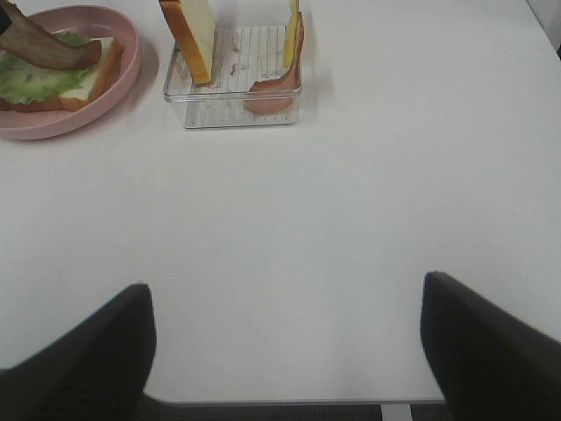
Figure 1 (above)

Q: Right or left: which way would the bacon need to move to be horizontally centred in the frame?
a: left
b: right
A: b: right
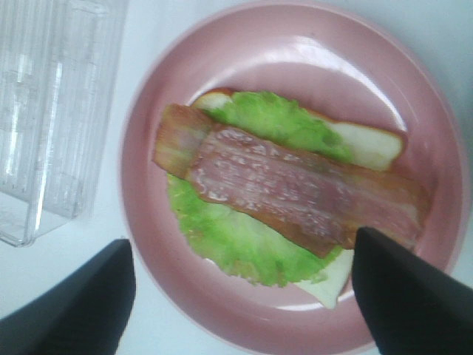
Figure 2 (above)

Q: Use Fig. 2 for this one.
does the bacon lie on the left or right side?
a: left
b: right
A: b: right
